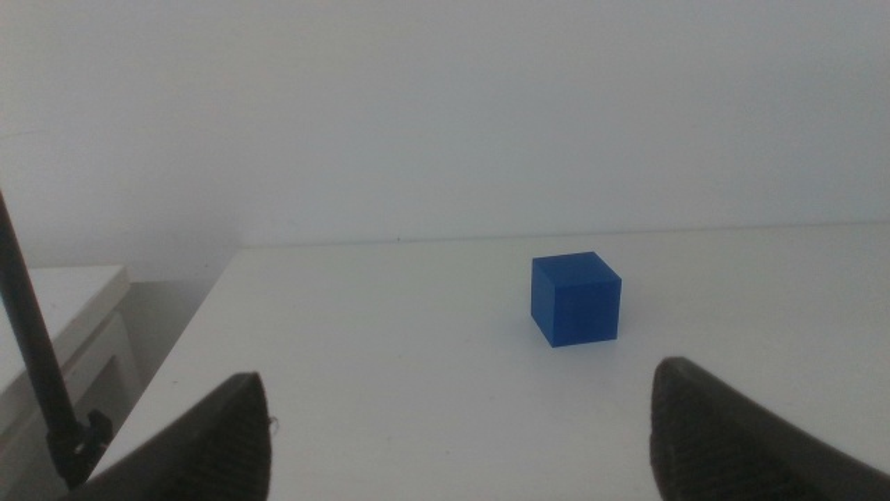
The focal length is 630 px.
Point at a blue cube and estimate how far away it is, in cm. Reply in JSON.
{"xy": [576, 284], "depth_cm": 44.4}
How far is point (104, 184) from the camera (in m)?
0.619
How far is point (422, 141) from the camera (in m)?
0.606
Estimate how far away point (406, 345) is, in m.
0.478
